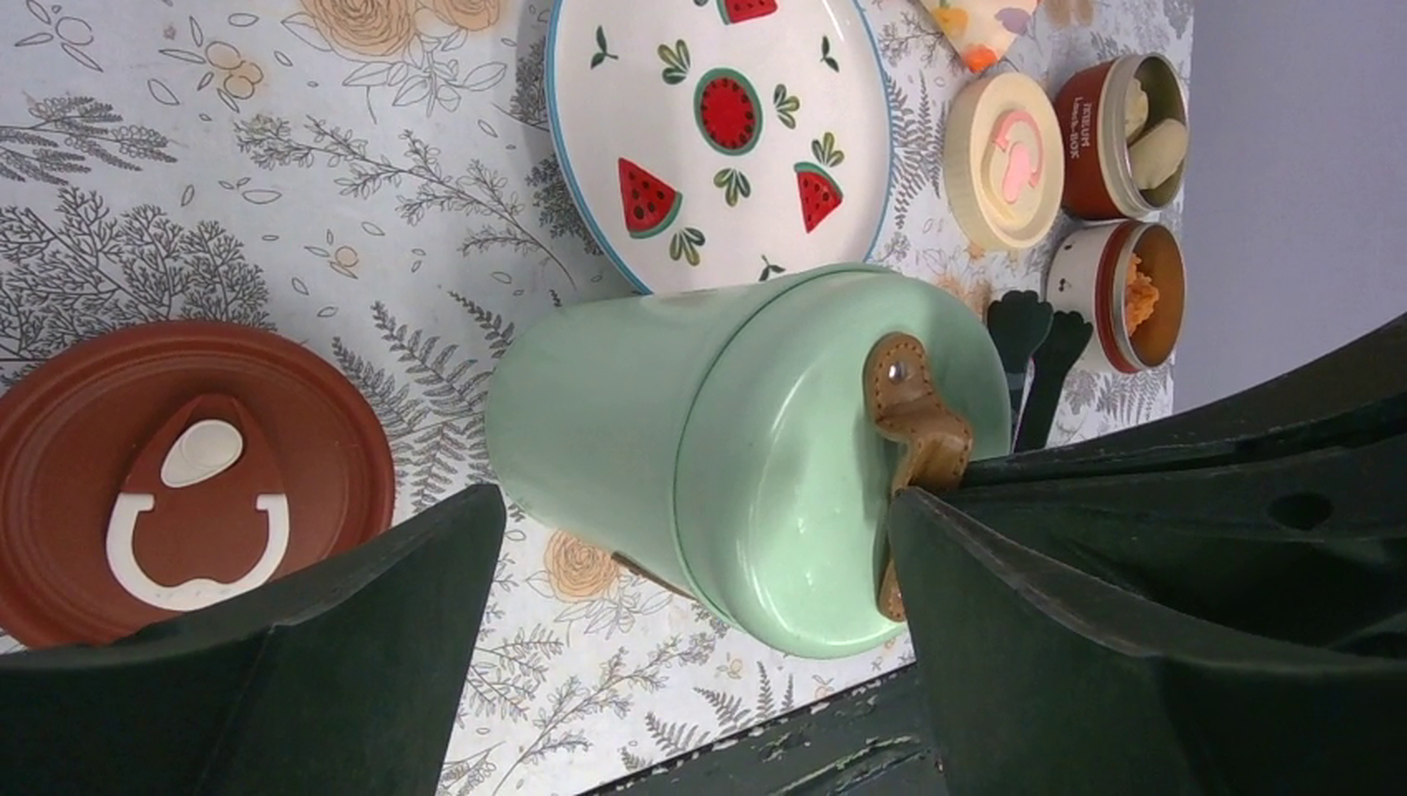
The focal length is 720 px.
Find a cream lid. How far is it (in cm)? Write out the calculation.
Position in the image: (1004, 161)
Endpoints: (998, 75), (1009, 249)
Size in the image = sqrt((1009 - 998)^2 + (249 - 75)^2) = 174 px
Real size ≈ 11.1 cm
Depth = focal length * real size / size in the image = 720 * 11.1 / 174 = 45.9 cm
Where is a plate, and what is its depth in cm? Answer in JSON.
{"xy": [720, 100], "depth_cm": 34.2}
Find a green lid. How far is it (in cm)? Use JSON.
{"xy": [783, 471], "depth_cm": 16.6}
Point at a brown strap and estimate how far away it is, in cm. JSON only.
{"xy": [916, 422], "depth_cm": 16.9}
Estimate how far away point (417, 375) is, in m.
0.28
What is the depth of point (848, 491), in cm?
17.8
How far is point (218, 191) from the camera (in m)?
0.23
